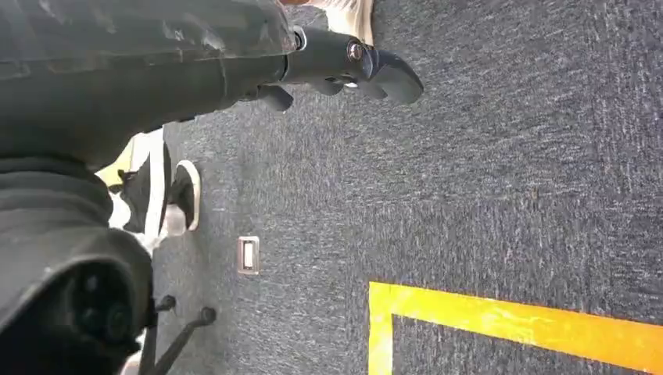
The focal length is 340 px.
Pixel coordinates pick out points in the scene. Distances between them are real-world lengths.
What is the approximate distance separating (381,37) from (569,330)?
0.65 metres

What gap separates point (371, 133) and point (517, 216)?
0.35 metres

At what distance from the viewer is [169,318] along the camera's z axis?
1.39 meters

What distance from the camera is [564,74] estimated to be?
20.42 inches

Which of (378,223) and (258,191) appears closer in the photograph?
(378,223)

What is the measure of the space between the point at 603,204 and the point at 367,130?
1.477 ft

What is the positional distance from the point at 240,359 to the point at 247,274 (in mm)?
263

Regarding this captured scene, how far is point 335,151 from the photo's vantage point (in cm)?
84.0

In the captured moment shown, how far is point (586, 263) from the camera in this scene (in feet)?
1.57

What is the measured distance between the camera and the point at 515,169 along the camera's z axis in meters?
0.55

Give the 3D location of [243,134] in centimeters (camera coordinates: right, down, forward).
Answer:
(-29.2, -18.2, 114.0)

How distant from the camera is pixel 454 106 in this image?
2.081 ft

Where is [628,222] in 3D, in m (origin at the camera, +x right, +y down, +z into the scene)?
(0.400, 0.045, 0.451)

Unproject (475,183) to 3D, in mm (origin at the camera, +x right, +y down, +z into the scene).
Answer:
(255, -9, 596)

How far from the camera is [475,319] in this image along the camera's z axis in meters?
0.57

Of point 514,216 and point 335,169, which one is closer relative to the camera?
point 514,216

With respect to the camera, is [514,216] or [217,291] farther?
[217,291]

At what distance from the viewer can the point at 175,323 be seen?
134.4 cm

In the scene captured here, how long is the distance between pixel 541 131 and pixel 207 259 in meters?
1.10

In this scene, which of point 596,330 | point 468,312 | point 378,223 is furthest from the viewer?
point 378,223

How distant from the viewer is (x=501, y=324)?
54.5 cm

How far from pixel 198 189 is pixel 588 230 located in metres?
1.23

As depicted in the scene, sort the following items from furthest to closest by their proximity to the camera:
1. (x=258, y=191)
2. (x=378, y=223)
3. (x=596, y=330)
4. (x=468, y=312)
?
1. (x=258, y=191)
2. (x=378, y=223)
3. (x=468, y=312)
4. (x=596, y=330)
